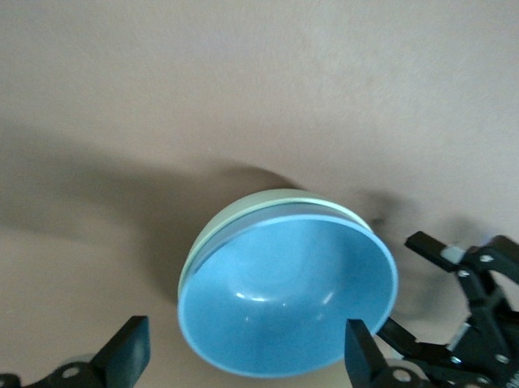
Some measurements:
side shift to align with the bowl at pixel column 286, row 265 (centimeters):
right 2.3
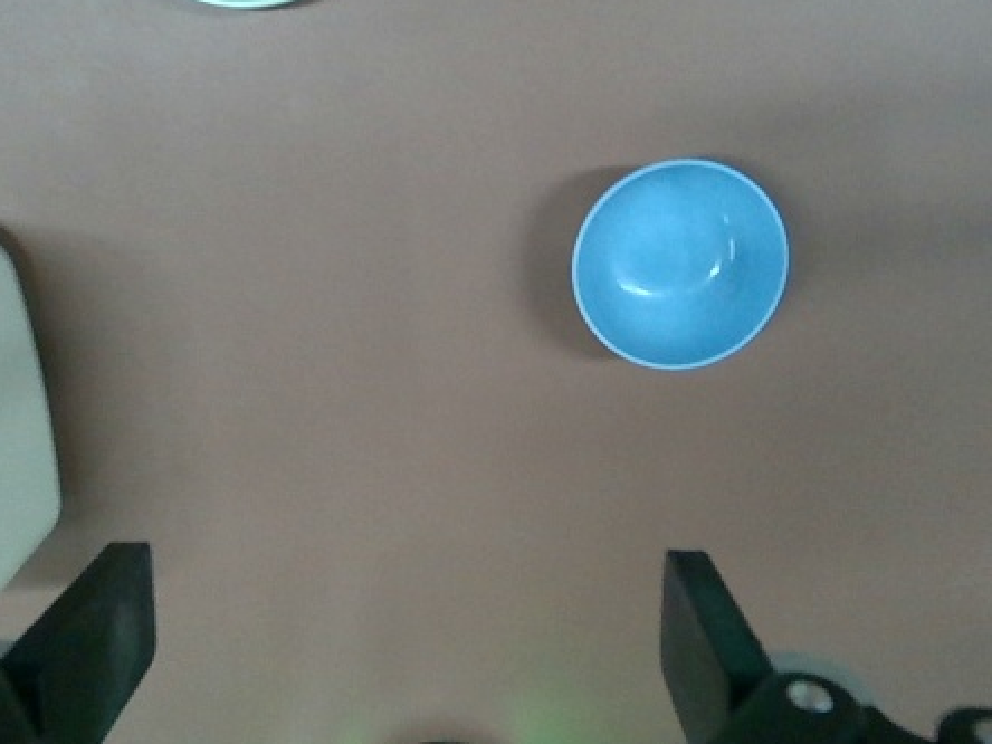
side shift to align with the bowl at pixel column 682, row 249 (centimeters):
right 15.6
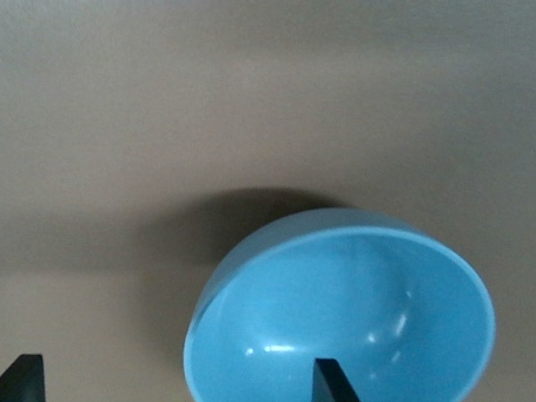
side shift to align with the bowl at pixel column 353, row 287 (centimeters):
right 8.6
